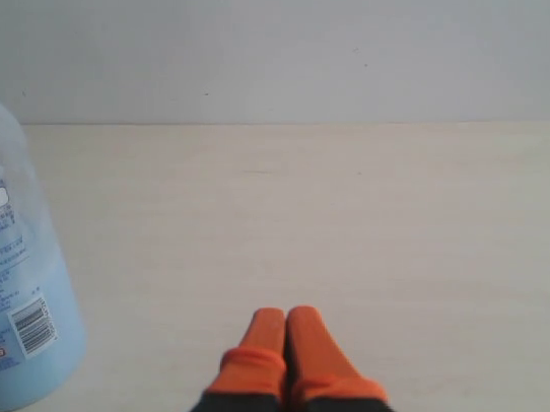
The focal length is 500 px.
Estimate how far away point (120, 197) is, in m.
0.532
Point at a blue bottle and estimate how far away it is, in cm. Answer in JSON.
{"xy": [2, 277], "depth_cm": 26.6}
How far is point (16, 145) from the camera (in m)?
0.266
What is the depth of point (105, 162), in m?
0.601
